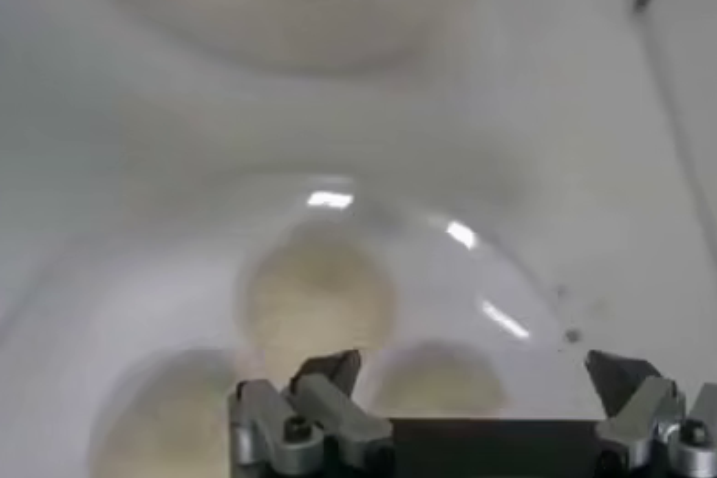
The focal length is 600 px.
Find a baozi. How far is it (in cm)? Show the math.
Location: (317, 293)
Endpoints: (240, 319), (384, 273)
Apparent size = √((384 − 240)² + (319 − 273)²) = 151 px
Real size ≈ 8.3 cm
Distance from the camera = focal length × real size / apparent size = 600 × 8.3 / 151 = 33.0 cm
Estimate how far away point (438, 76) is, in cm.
40.7
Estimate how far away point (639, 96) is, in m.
0.46
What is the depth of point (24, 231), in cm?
30.4
